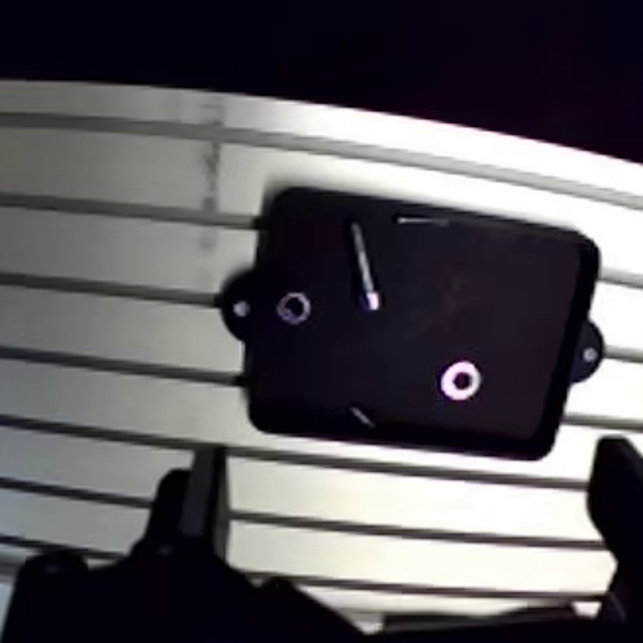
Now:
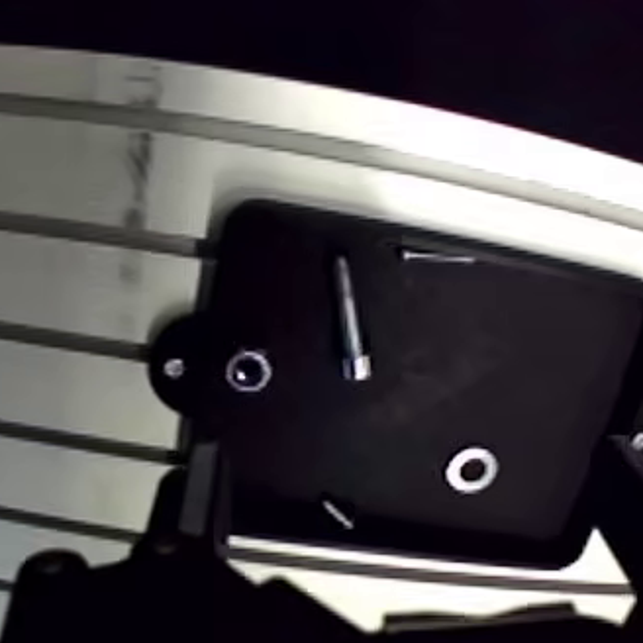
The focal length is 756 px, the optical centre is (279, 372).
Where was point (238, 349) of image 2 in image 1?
[286, 292]
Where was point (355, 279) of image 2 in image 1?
[366, 238]
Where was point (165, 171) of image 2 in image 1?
[230, 170]
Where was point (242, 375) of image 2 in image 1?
[289, 311]
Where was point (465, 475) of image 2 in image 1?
[456, 385]
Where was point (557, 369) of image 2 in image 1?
[519, 301]
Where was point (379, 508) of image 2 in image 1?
[393, 414]
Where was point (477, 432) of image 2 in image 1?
[463, 350]
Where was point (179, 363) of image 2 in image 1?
[244, 304]
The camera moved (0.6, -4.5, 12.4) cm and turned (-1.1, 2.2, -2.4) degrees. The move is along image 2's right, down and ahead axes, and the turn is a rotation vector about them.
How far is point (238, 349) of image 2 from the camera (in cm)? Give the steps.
In image 1: (286, 292)
Lens distortion: small
Corrected for the turn = (286, 292) rotated by (1.1, -2.2, 2.4) degrees = (261, 277)
Parallax in y = 277 - 349 = -72 px
Pixels from centre = 277 - 372 = -95 px
Depth = (focal length * move down - pixels from centre * move ahead) / parallax = (756 * (-4.5) - (-95) * 12.4) / (-72) = (-3402 - (-1178)) / (-72) = -2224 / (-72) = 30.9 cm
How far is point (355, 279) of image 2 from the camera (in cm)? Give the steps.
In image 1: (366, 238)
Lens distortion: small
Corrected for the turn = (366, 238) rotated by (1.1, -2.2, 2.4) degrees = (343, 227)
Parallax in y = 227 - 279 = -52 px
Pixels from centre = 227 - 372 = -145 px
Depth = (focal length * move down - pixels from centre * move ahead) / parallax = (756 * (-4.5) - (-145) * 12.4) / (-52) = (-3402 - (-1798)) / (-52) = -1604 / (-52) = 30.8 cm
